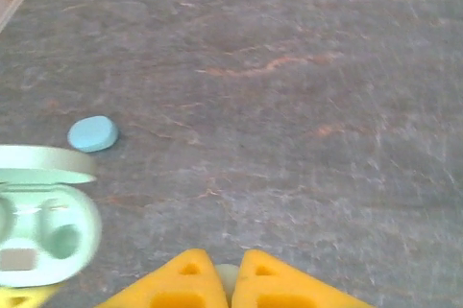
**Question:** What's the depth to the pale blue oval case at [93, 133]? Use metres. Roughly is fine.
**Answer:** 0.47 m

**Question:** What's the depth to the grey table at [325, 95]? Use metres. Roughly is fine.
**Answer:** 0.46 m

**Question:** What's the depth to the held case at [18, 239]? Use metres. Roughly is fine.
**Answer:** 0.15 m

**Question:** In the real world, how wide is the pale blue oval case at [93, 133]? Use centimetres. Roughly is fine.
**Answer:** 5 cm

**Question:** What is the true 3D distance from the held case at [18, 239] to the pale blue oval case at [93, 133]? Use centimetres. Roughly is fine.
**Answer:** 34 cm

